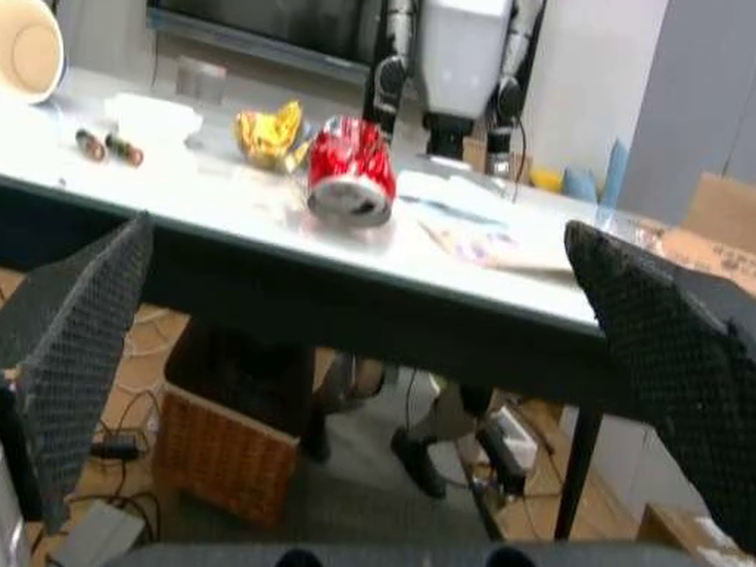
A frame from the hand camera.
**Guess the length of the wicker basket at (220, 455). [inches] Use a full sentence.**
In real life, the wicker basket at (220, 455) is about 11.5 inches long.

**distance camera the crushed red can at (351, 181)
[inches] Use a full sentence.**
Along the camera's viewing axis, the crushed red can at (351, 181) is 11.1 inches out.

